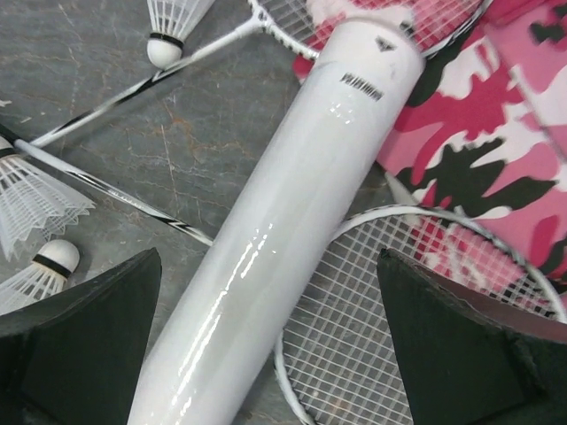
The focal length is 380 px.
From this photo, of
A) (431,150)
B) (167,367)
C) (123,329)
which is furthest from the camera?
(431,150)

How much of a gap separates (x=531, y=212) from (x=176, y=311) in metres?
0.282

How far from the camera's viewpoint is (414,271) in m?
0.117

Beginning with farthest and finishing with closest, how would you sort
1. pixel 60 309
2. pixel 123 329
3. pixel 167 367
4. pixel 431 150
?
1. pixel 431 150
2. pixel 167 367
3. pixel 123 329
4. pixel 60 309

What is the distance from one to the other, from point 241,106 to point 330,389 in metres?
0.238

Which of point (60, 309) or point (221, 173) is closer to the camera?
point (60, 309)

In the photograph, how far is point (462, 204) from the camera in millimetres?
301

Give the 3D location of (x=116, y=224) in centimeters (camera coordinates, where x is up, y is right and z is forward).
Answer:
(-0.9, -12.8, 28.9)

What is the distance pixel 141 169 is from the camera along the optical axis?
0.978 feet

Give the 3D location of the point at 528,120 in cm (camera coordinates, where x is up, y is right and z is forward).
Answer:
(7.7, 20.6, 32.6)

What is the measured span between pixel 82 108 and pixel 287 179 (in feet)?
0.611

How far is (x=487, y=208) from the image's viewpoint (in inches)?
11.99

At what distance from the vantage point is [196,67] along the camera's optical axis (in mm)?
317

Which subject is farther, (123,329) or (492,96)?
(492,96)

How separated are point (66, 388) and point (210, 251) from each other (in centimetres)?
15.5

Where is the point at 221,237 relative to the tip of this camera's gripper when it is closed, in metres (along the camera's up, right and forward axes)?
(0.002, -0.032, 0.084)

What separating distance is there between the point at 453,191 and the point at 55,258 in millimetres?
295

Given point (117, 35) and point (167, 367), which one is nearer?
point (167, 367)

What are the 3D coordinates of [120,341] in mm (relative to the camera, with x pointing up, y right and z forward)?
(-37, -47, 108)

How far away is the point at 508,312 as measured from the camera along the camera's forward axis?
8.8 centimetres

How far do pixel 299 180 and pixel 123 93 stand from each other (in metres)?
0.154

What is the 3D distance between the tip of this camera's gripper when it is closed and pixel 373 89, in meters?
0.132

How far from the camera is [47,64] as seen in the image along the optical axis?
0.297 meters

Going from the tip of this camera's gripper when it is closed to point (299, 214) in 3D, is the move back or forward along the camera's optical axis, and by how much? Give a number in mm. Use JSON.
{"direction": "forward", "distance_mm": 77}

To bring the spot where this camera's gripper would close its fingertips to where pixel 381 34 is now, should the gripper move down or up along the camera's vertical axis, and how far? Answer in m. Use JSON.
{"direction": "up", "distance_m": 0.123}

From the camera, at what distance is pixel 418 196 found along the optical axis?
0.300 metres

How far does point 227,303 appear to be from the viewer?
221 millimetres
